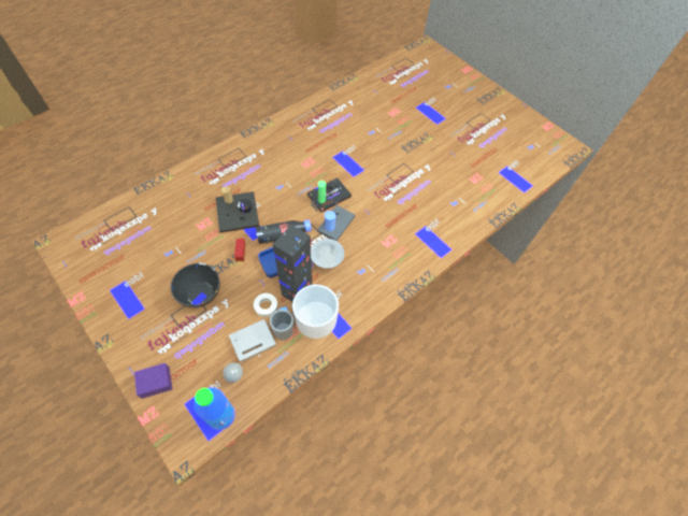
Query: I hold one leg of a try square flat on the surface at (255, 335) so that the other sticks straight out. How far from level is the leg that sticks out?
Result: approx. 90 degrees
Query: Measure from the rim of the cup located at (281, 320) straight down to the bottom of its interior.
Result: approx. 6.2 cm
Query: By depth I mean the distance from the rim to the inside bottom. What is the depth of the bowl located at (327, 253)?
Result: approx. 3.1 cm
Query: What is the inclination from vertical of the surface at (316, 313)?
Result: approx. 90 degrees
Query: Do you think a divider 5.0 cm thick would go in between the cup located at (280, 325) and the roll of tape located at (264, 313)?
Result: nope
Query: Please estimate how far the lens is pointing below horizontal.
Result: approx. 59 degrees
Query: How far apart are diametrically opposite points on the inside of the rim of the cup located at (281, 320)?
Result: approx. 4.5 cm
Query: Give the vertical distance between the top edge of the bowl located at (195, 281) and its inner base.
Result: approx. 4.9 cm
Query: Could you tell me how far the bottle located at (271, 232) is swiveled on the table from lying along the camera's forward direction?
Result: approx. 71 degrees
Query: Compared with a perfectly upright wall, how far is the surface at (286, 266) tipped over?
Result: approx. 0 degrees
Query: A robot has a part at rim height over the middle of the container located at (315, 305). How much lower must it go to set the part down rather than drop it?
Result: approx. 8.0 cm
